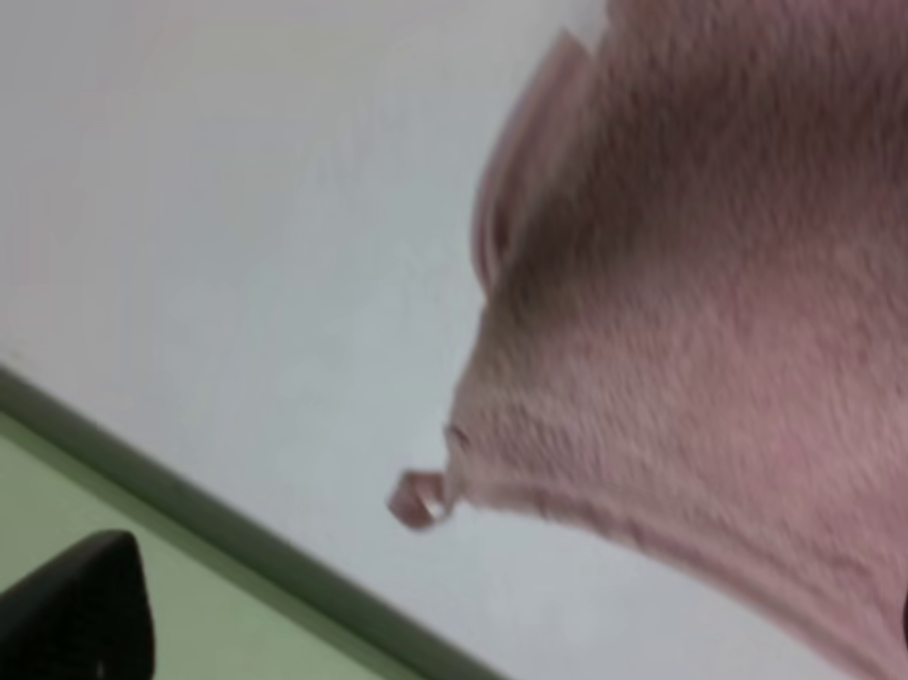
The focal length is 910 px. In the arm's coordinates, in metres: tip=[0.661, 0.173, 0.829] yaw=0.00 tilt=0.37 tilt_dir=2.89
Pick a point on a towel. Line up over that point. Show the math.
Towel: pixel (725, 298)
Spot straight below the gripper: (635, 398)
Offset right in the image: about 0.017 m
Offset up in the image: about 0.023 m
Image right, in the arm's axes = (cos(yaw), sin(yaw)) = (cos(0.00), sin(0.00)) = (1.000, 0.000)
Image up, in the arm's axes = (-sin(yaw), cos(yaw)) = (0.000, 1.000)
Move = offset right * image right + offset up * image up = 0.017 * (1.000, 0.000) + 0.023 * (0.000, 1.000) = (0.017, 0.023) m
New position = tip + move = (0.661, 0.173) + (0.017, 0.023) = (0.678, 0.196) m
Distance to move = sqrt(0.017^2 + 0.023^2) = 0.029 m
Already lined up (within 0.02 m)? 0.029 >= 0.02, so no
